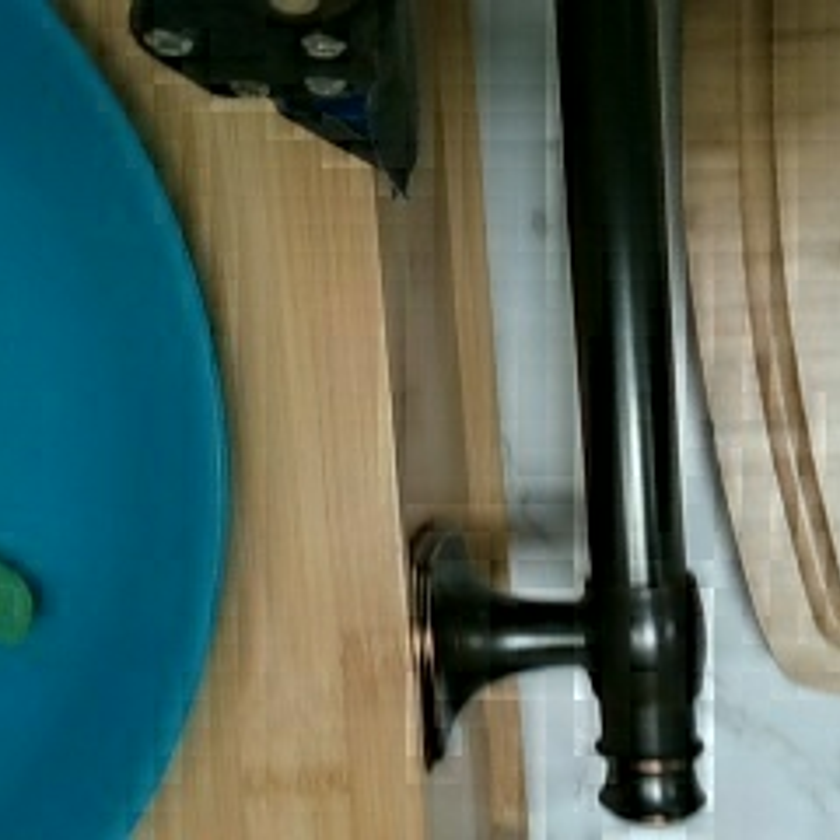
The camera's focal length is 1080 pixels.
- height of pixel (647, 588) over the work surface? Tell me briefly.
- Its height is 8.7 centimeters.
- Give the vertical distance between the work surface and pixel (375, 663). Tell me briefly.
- It's 12.5 centimeters up.
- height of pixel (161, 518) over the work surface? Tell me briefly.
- It's 13.9 centimeters up.
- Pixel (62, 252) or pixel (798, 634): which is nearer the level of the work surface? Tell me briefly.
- It's pixel (798, 634).
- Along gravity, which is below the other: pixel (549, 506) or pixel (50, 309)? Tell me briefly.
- Pixel (549, 506) is lower.
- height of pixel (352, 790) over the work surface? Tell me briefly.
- It's 12.5 centimeters up.
